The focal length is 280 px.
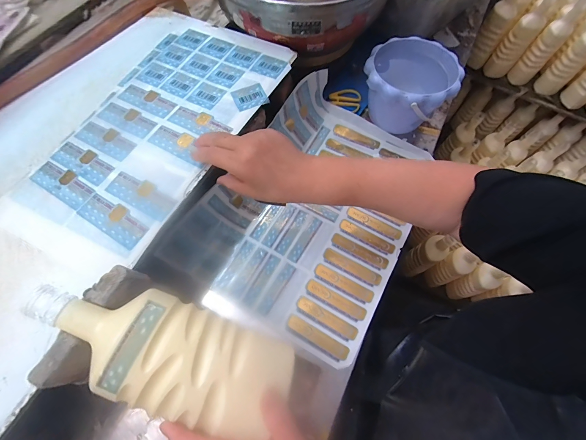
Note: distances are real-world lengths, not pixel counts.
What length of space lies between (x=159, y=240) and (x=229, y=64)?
29.3cm

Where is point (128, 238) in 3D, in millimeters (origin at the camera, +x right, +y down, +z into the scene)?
(-193, 22, 329)

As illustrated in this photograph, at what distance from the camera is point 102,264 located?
31.6 centimetres

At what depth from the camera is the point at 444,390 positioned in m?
0.245

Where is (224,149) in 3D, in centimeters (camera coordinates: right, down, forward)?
(-7.7, -7.9, 31.5)

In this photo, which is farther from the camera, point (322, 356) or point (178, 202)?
point (322, 356)

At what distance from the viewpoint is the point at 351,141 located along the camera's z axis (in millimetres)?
544

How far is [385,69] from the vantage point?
54.9cm

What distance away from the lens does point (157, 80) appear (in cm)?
43.6

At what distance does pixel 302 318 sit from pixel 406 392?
0.552 ft

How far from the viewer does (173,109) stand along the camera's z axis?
16.11 inches

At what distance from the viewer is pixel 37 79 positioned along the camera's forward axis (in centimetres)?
44.9

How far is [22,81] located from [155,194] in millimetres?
325

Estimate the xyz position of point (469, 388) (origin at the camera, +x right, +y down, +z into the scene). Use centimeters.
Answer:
(14.4, 13.7, 22.8)

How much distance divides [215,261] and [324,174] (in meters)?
0.229

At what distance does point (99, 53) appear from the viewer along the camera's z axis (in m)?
0.471

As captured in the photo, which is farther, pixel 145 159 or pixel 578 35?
pixel 578 35

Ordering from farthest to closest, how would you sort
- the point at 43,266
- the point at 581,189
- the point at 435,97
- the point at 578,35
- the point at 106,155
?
1. the point at 578,35
2. the point at 435,97
3. the point at 106,155
4. the point at 43,266
5. the point at 581,189

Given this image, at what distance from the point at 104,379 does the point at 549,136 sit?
1471mm

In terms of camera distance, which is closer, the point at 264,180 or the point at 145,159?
the point at 264,180

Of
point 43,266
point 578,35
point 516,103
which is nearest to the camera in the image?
point 43,266

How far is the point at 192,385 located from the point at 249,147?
24.0 centimetres

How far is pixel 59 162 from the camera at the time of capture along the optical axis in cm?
37.9
